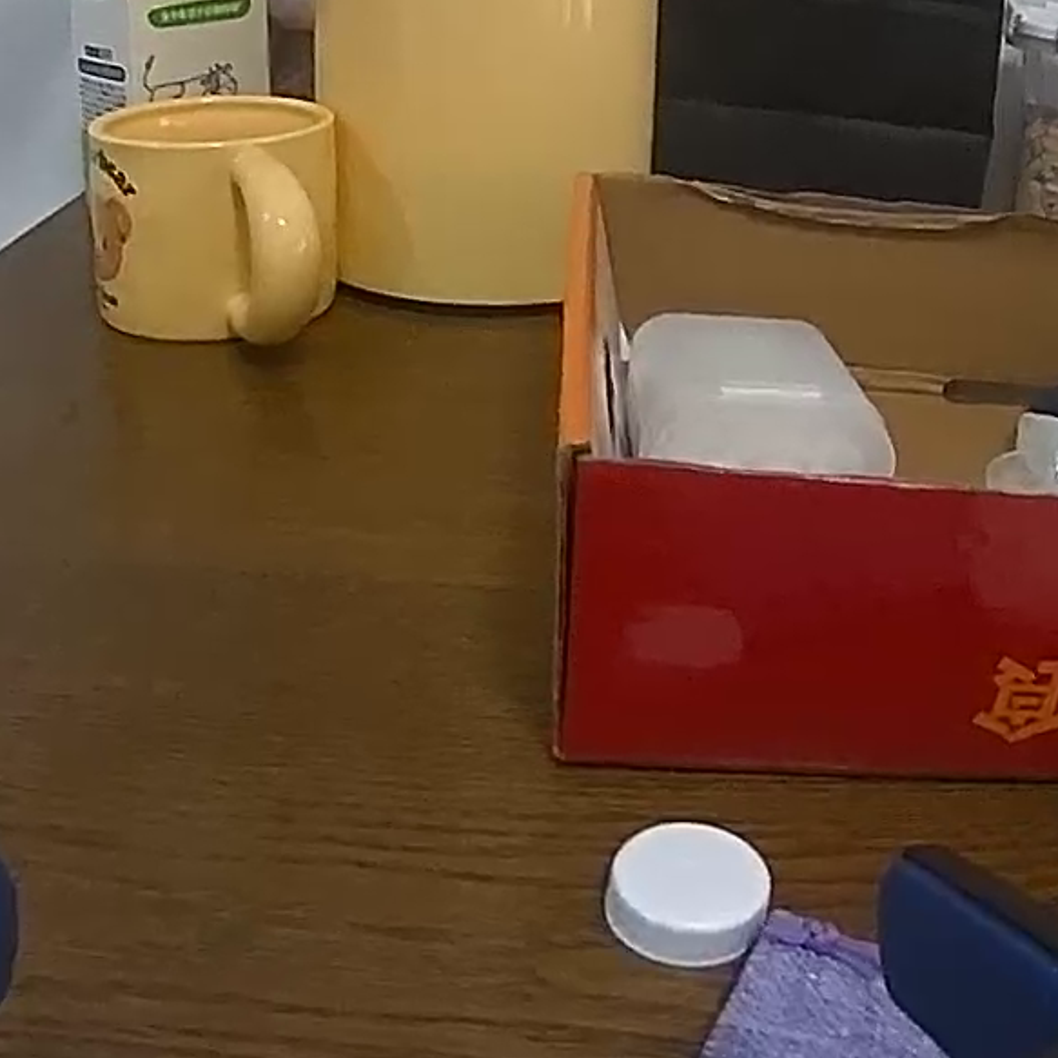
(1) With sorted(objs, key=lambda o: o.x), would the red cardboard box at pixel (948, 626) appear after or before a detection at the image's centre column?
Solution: After
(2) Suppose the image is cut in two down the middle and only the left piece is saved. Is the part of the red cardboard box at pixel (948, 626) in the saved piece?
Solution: No
